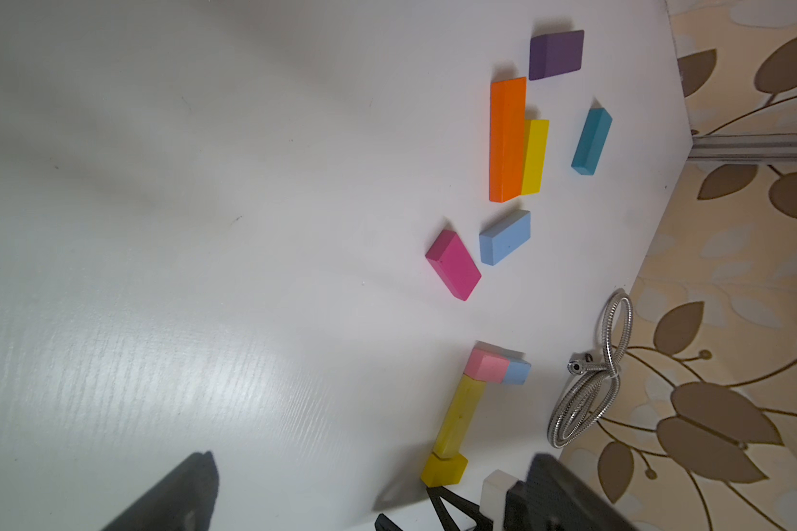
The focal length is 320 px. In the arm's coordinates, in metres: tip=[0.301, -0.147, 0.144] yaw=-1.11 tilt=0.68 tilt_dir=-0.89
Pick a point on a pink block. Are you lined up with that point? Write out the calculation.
Pink block: at (448, 257)
Going straight down, the gripper lands at: (238, 319)
Error right in the image ≈ 0.164 m
Error up in the image ≈ 0.013 m
Image right, in the arm's axes = (cos(yaw), sin(yaw)) = (cos(-1.11), sin(-1.11)) = (0.445, -0.896)
Image up, in the arm's axes = (-sin(yaw), cos(yaw)) = (0.896, 0.445)
Move = error right * image right + error up * image up = 0.164 * (0.445, -0.896) + 0.013 * (0.896, 0.445) = (0.085, -0.141) m
New position = tip + move = (0.301, -0.147) + (0.085, -0.141) = (0.386, -0.288) m
Distance to move = sqrt(0.085^2 + (-0.141)^2) = 0.165 m
Lined up (within 0.02 m)? 0.165 >= 0.02, so no
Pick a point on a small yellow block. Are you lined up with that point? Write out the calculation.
Small yellow block: at (535, 127)
Going straight down, the gripper lands at: (238, 319)
Error right in the image ≈ 0.258 m
Error up in the image ≈ 0.110 m
Image right, in the arm's axes = (cos(yaw), sin(yaw)) = (cos(-1.11), sin(-1.11)) = (0.445, -0.896)
Image up, in the arm's axes = (-sin(yaw), cos(yaw)) = (0.896, 0.445)
Move = error right * image right + error up * image up = 0.258 * (0.445, -0.896) + 0.110 * (0.896, 0.445) = (0.213, -0.182) m
New position = tip + move = (0.301, -0.147) + (0.213, -0.182) = (0.514, -0.329) m
Distance to move = sqrt(0.213^2 + (-0.182)^2) = 0.280 m
Lined up (within 0.02 m)? 0.280 >= 0.02, so no
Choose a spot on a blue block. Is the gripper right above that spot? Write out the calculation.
Blue block: at (596, 129)
Going straight down, the gripper lands at: (238, 319)
Error right in the image ≈ 0.378 m
Error up in the image ≈ 0.115 m
Image right, in the arm's axes = (cos(yaw), sin(yaw)) = (cos(-1.11), sin(-1.11)) = (0.445, -0.896)
Image up, in the arm's axes = (-sin(yaw), cos(yaw)) = (0.896, 0.445)
Move = error right * image right + error up * image up = 0.378 * (0.445, -0.896) + 0.115 * (0.896, 0.445) = (0.271, -0.288) m
New position = tip + move = (0.301, -0.147) + (0.271, -0.288) = (0.572, -0.435) m
Distance to move = sqrt(0.271^2 + (-0.288)^2) = 0.395 m
Lined up (within 0.02 m)? 0.395 >= 0.02, so no
